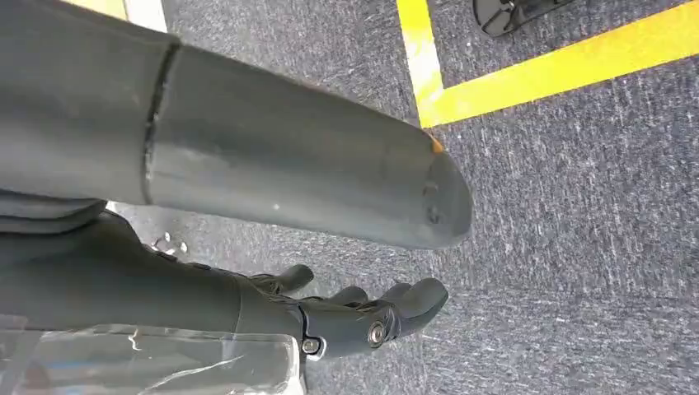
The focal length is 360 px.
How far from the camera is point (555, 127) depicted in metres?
0.51

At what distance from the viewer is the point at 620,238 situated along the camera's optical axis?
48.7 centimetres

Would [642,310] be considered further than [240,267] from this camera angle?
No

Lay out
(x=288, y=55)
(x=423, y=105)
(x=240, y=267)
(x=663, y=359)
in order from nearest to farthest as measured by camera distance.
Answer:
(x=663, y=359) < (x=423, y=105) < (x=288, y=55) < (x=240, y=267)

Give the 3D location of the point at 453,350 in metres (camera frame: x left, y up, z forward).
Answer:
(-0.204, -0.294, 0.700)

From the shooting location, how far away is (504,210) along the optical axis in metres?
0.59

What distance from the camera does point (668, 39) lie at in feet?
1.37

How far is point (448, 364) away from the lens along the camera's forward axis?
28.08 inches

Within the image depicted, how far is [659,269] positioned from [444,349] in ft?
1.28

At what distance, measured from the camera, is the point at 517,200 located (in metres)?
0.57

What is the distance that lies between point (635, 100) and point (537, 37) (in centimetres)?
15.5

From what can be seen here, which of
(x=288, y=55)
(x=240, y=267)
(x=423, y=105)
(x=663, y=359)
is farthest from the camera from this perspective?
(x=240, y=267)

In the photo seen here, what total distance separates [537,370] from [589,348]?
97mm

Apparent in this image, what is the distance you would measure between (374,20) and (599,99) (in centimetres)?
41.5

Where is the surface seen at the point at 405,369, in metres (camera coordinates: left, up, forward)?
(-0.123, -0.373, 0.788)

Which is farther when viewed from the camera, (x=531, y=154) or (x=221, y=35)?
(x=221, y=35)

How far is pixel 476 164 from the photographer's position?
607 mm

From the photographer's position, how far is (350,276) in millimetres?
861

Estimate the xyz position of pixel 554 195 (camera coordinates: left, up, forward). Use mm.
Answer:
(-307, 9, 534)

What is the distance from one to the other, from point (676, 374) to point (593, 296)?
13.0 cm

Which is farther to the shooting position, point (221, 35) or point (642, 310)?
point (221, 35)

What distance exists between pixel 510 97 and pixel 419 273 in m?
0.37

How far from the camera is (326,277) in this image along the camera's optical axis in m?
0.92
